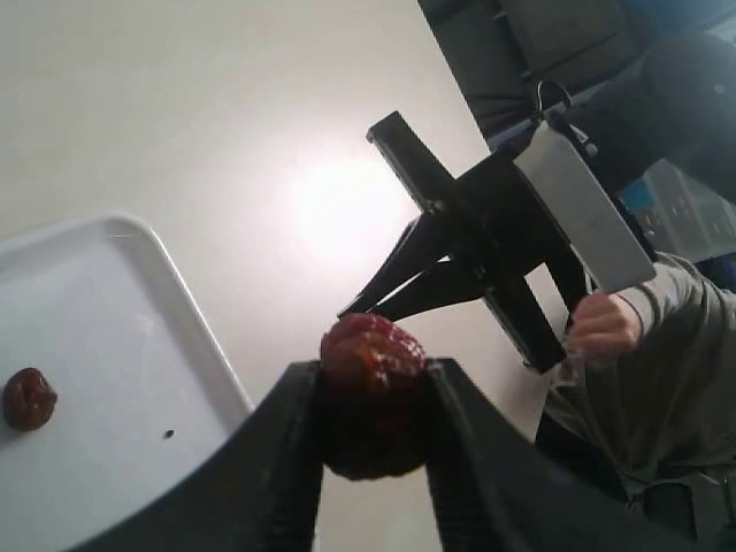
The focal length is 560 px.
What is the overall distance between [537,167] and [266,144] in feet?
0.93

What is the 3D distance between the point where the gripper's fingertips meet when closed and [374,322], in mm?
17

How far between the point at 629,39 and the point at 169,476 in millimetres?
3740

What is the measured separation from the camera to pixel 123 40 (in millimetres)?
396

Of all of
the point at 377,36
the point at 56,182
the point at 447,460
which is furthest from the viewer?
the point at 377,36

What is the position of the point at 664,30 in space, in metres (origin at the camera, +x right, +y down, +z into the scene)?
(1.731, -1.277, 3.322)

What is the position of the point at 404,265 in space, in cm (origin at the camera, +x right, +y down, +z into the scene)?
(1.9, 0.7, 27.8)

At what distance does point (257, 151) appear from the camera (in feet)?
1.52

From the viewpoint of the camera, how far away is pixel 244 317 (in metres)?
0.40

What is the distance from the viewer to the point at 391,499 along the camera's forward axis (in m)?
0.46

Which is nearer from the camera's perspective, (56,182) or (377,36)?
(56,182)

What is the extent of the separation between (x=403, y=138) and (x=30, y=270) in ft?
0.66

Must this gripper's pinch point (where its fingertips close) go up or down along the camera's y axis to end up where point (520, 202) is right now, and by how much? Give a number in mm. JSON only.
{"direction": "up", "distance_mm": 55}

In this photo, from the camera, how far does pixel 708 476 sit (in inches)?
21.92

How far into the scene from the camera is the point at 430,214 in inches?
10.67

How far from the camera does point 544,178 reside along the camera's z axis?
249 millimetres

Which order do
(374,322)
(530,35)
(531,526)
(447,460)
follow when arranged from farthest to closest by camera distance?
(530,35) → (374,322) → (447,460) → (531,526)

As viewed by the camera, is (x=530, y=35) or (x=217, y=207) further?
(x=530, y=35)

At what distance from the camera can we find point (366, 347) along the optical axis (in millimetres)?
114

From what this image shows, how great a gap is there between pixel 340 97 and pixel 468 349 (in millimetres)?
312

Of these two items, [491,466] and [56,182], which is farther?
[56,182]

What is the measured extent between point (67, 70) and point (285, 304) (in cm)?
21.1

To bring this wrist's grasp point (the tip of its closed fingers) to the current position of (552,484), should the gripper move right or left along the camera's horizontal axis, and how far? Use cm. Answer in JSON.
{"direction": "right", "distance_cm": 2.2}

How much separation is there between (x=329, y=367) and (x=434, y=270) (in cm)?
18.0

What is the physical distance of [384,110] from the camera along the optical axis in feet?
2.20

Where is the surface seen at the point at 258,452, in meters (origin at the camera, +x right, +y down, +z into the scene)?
(-0.015, 0.029, 0.081)

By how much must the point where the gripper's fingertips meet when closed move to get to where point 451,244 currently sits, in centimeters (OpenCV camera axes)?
(4.0, -3.5, 15.5)
